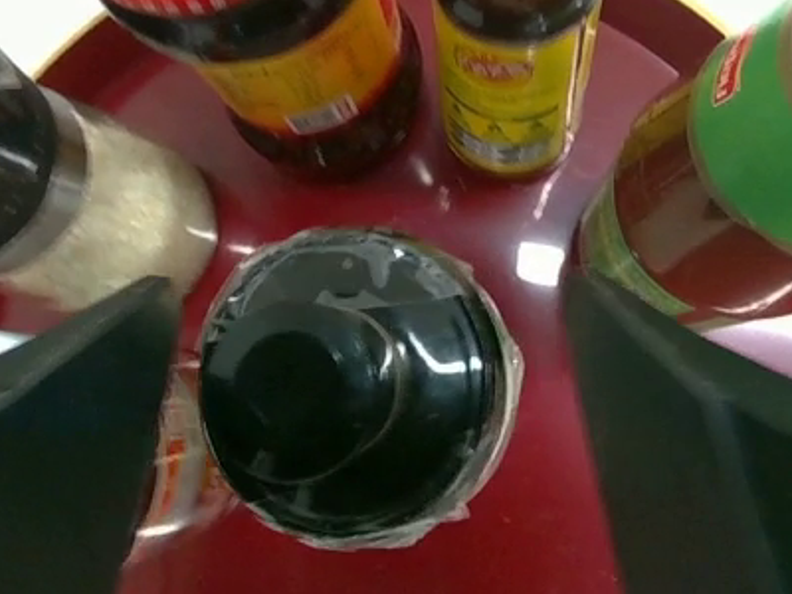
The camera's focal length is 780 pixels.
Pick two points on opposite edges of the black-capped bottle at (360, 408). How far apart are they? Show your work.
Physical span ≈ 5.2 cm
Edge pixels: (360, 230), (360, 547)
Apparent span = 547 − 230 = 317 px
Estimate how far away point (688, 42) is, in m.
0.247
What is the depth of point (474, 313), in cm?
12.8
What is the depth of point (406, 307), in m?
0.123
